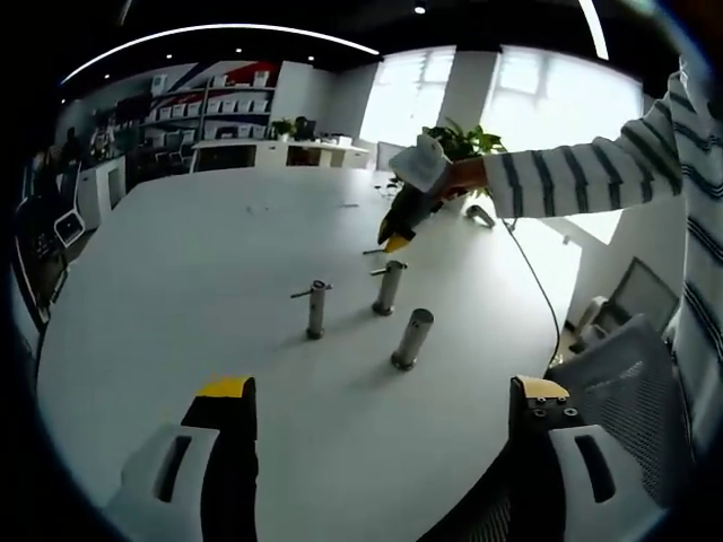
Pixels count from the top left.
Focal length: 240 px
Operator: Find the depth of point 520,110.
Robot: About 1.77 m
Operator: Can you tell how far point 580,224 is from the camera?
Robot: About 1.61 m
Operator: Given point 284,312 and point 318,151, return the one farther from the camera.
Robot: Point 318,151
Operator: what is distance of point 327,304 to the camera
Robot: About 0.28 m
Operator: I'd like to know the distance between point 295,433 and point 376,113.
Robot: About 4.46 m
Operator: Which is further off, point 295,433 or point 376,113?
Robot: Point 376,113
